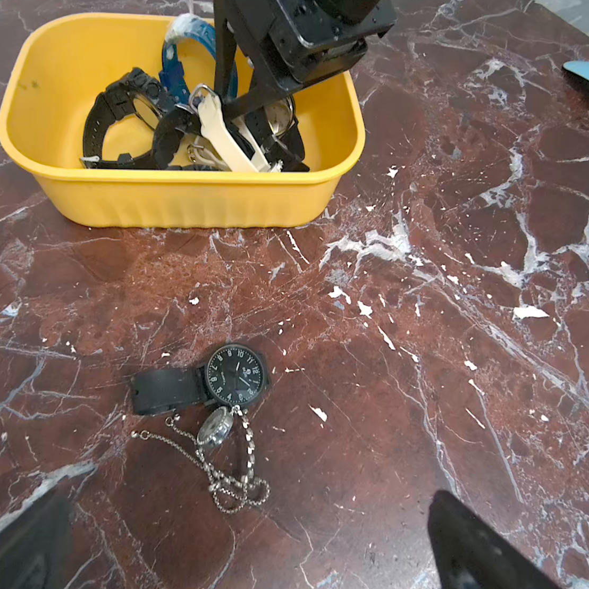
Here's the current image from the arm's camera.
The blue watch sits toward which compass direction, east or west, if this photo was taken with the camera level and looking south?
east
Would tapping the blue watch from the left move it closer to the middle of the image?
yes
